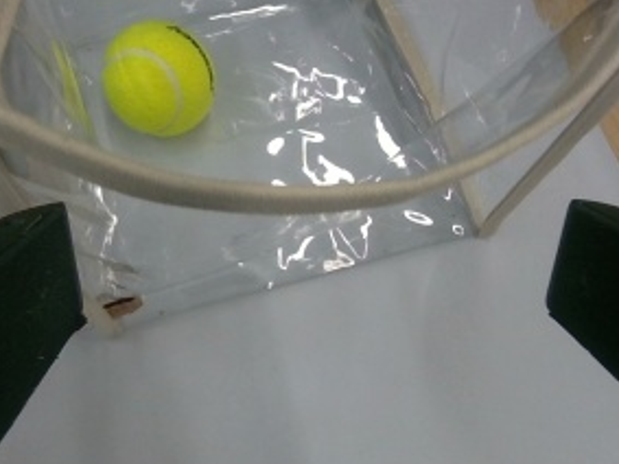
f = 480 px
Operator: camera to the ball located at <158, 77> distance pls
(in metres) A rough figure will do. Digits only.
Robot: 0.26
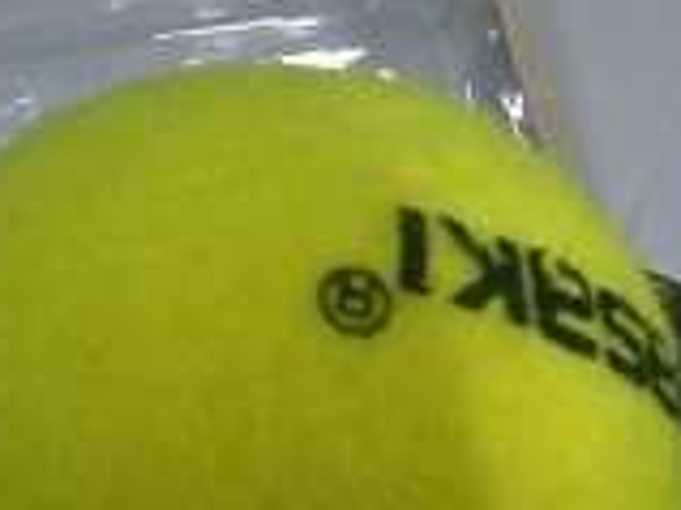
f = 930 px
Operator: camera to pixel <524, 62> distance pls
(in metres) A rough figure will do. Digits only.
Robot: 0.35
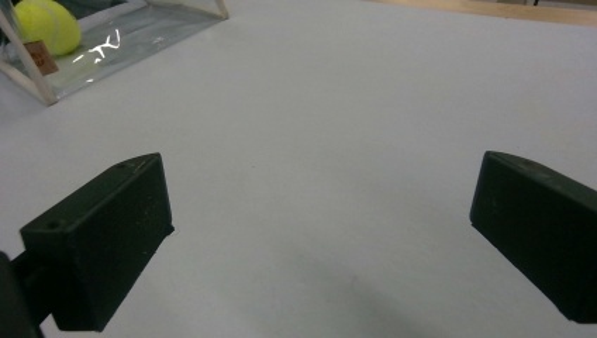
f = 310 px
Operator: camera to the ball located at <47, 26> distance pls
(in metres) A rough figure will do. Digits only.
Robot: 0.37
